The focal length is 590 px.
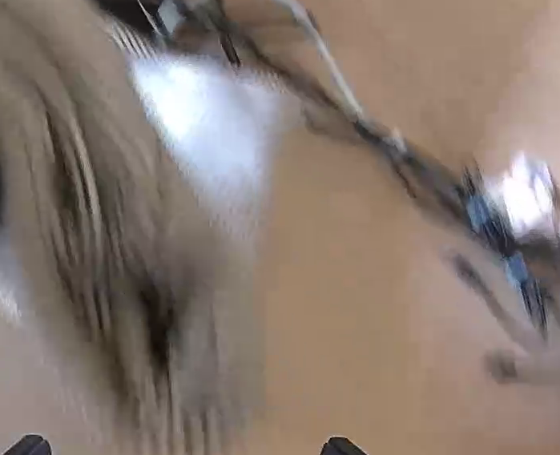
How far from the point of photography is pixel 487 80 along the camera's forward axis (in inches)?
16.03

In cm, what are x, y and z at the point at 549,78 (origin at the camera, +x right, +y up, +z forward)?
(19.2, 10.8, 38.8)

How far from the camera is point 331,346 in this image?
10.80 inches

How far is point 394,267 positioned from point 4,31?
0.248 metres

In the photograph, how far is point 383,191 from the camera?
1.258 feet

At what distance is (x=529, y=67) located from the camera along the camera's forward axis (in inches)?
15.39

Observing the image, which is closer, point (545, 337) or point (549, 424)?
point (549, 424)

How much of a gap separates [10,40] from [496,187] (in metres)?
0.350

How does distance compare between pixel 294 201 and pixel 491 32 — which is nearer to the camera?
pixel 294 201

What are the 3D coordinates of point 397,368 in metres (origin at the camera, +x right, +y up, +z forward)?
(0.058, -0.067, 0.282)

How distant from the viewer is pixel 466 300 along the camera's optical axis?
34.3cm

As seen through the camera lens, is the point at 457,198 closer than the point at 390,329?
No

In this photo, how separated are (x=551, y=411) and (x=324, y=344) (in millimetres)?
150

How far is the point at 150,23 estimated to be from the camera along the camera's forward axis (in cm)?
40.8

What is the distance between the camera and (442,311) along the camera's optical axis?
0.328 meters

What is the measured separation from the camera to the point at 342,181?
1.225 ft

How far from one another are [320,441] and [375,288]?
0.103 meters

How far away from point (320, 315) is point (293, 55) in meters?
0.199

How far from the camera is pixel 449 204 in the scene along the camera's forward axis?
408 millimetres

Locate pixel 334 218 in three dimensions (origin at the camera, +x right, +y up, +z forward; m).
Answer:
(0.031, 0.006, 0.344)

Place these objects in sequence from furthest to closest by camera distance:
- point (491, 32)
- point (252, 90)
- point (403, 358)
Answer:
1. point (491, 32)
2. point (252, 90)
3. point (403, 358)

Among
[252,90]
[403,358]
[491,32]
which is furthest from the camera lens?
[491,32]

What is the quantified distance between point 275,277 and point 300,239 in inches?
1.36
